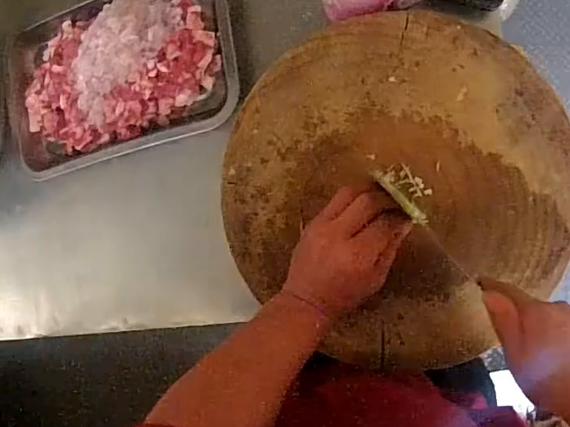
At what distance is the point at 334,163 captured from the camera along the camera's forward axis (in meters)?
0.49

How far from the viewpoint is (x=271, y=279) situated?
509 millimetres

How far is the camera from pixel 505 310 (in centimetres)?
37.3

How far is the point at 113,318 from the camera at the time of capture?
638mm

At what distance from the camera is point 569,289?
124.3 cm

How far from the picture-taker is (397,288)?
0.49m

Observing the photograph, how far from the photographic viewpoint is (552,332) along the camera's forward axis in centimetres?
35.5

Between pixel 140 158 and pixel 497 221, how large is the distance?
16.63 inches

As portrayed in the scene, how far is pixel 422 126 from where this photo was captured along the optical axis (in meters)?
0.47

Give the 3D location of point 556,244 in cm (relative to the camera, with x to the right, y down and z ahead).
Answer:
(27.5, 2.6, 45.9)

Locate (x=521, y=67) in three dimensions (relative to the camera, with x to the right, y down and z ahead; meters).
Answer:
(0.223, -0.151, 0.439)

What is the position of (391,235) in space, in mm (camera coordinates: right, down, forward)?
(94, 19, 439)

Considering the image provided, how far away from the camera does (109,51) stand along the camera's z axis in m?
0.50
